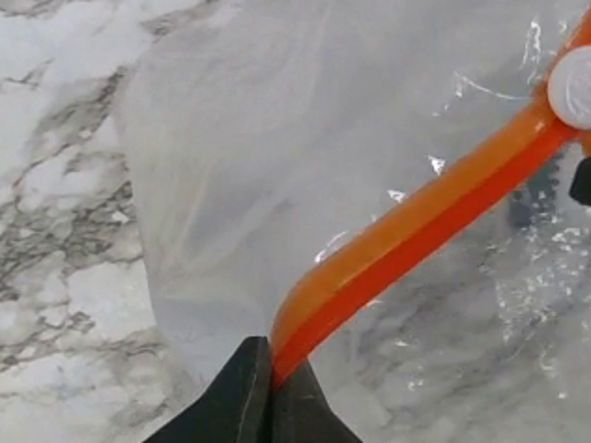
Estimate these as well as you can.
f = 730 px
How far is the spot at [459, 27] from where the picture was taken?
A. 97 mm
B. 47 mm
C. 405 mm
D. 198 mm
C

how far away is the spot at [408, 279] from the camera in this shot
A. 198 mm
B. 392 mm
B

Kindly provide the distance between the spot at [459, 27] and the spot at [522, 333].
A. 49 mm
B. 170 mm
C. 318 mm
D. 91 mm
B

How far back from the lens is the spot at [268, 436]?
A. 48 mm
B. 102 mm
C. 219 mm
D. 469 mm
B

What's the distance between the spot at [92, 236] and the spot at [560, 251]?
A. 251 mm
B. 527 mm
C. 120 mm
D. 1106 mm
A

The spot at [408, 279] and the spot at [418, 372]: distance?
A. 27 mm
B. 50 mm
B

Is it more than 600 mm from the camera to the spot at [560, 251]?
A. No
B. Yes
A

